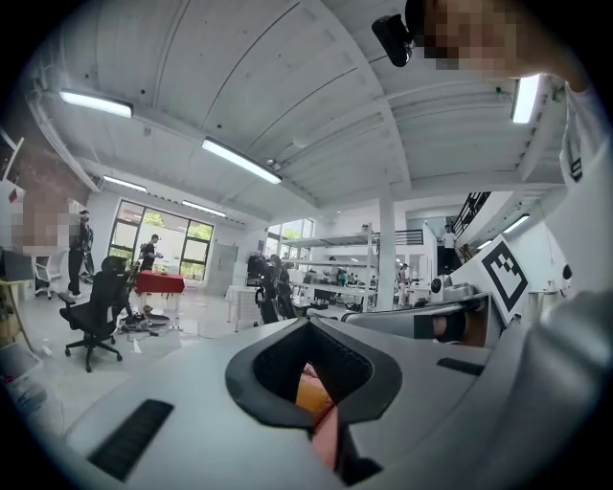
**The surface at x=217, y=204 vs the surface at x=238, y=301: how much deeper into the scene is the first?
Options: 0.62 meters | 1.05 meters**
1.05 meters

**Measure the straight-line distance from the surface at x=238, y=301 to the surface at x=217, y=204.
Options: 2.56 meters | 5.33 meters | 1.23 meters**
2.56 meters

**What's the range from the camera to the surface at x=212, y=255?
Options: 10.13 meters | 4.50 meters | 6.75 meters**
4.50 meters

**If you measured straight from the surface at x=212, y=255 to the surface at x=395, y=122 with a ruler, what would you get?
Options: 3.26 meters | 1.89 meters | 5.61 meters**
5.61 meters

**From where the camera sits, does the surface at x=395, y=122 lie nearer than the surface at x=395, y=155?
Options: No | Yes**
Yes

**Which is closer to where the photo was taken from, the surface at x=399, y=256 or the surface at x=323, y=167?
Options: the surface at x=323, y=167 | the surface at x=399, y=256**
the surface at x=323, y=167

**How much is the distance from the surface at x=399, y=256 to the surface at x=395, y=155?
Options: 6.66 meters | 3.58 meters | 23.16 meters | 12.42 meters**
6.66 meters

